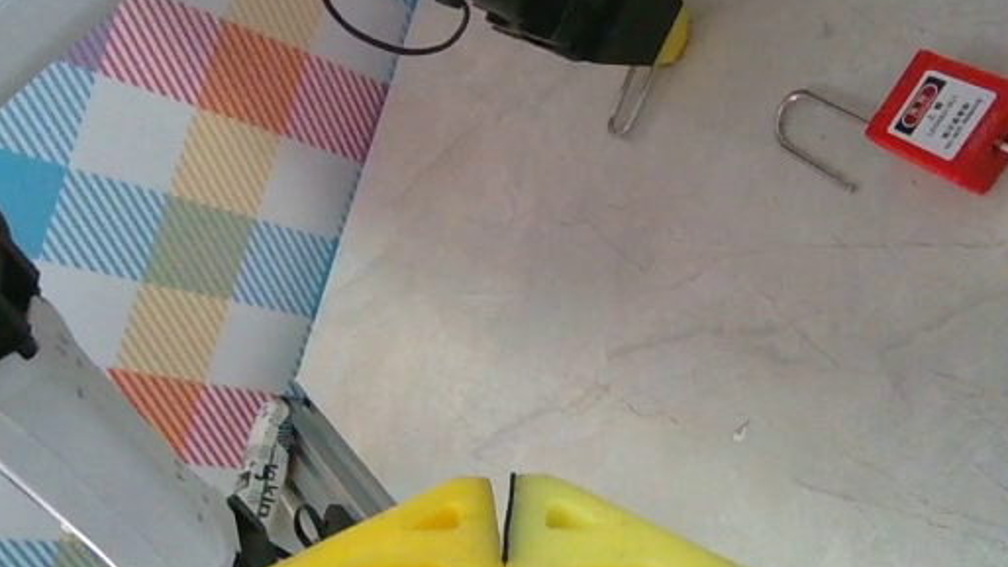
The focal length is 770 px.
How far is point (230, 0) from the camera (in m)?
0.730
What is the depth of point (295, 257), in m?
0.801
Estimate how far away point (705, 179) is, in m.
0.394
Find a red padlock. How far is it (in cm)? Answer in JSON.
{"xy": [950, 120], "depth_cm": 27.7}
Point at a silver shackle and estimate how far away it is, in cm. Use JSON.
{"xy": [632, 110], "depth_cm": 45.6}
